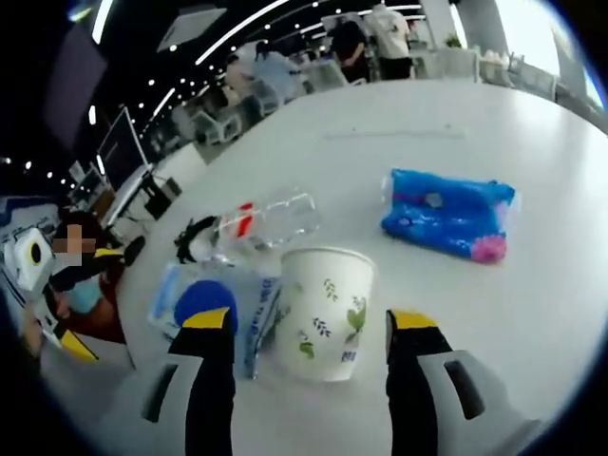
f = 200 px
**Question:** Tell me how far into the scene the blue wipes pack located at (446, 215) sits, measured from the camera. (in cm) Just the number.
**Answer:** 15.6

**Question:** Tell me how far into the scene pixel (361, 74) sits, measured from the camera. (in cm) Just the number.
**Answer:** 177.9

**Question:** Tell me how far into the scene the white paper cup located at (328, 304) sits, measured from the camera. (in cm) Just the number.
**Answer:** 10.6

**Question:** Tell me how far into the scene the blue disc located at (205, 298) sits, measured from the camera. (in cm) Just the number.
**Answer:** 20.3

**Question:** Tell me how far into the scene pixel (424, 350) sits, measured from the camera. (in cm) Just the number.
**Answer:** 6.2

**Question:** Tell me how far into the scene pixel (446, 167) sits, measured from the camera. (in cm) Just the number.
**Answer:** 21.7

